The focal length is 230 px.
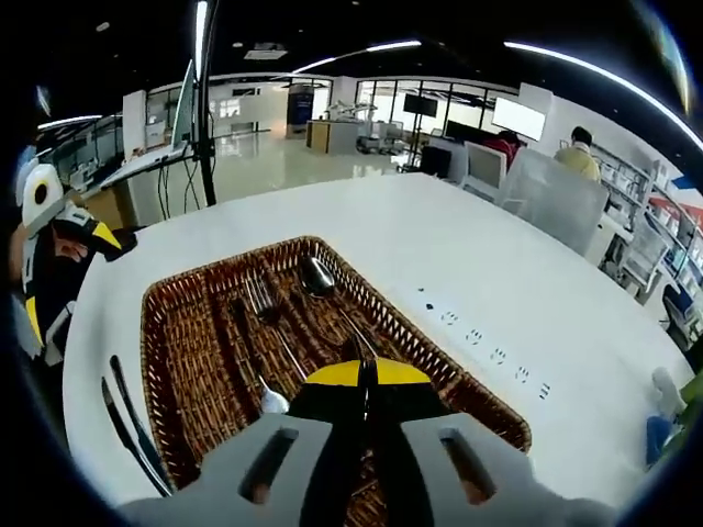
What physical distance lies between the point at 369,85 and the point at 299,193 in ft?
21.499

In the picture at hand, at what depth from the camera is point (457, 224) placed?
0.526m

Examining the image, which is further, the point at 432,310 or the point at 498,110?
the point at 498,110

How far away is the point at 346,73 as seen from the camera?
4.943m

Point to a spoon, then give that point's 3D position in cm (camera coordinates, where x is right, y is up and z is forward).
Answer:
(319, 277), at (-5.6, -2.7, 28.9)

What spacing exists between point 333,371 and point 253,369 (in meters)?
0.145

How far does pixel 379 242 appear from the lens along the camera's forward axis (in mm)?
420

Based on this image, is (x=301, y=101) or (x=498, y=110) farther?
(x=301, y=101)

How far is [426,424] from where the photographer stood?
0.174ft

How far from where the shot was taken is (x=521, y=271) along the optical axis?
388 mm

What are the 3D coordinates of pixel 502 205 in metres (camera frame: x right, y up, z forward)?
(0.554, 0.200, 0.794)

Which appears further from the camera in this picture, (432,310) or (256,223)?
(256,223)

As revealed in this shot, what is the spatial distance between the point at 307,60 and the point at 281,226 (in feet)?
20.148

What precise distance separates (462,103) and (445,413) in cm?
574.4

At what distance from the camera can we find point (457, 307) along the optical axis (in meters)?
0.297

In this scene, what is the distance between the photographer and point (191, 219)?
43.2 cm

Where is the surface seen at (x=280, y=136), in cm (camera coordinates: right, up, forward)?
(-220.4, 318.1, 533.7)

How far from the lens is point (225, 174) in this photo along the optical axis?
322.3cm
